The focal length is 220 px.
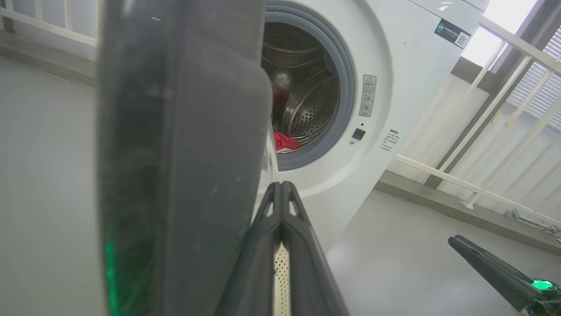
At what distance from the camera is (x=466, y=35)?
358mm

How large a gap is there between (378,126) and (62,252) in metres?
0.781

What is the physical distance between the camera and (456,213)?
1.404 metres

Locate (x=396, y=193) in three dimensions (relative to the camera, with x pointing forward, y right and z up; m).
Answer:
(1.389, 0.757, -0.261)

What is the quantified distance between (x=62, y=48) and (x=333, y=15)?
1.461 meters

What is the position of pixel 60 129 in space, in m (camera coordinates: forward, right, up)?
(0.772, -0.840, 0.093)

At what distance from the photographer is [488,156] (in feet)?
4.520

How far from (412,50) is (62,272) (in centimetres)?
85.2

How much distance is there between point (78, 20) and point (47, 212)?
1.003m

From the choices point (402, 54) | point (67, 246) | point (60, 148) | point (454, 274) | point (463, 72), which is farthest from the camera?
point (463, 72)

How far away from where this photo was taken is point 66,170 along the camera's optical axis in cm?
65.3

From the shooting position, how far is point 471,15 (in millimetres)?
344

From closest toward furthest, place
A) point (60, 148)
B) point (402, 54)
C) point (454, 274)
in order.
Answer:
point (402, 54) < point (60, 148) < point (454, 274)

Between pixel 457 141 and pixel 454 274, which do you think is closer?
pixel 454 274

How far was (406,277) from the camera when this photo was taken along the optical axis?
79.8 centimetres

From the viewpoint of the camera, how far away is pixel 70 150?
2.348ft

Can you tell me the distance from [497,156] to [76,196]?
7.171 ft

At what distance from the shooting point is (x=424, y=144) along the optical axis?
1.406 m

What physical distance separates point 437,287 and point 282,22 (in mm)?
1056

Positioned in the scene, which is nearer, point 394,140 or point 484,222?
point 394,140

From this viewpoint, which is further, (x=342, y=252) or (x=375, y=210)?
(x=375, y=210)

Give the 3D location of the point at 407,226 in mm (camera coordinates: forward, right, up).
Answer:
(1118, 670, -383)

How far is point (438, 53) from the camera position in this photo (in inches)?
14.75
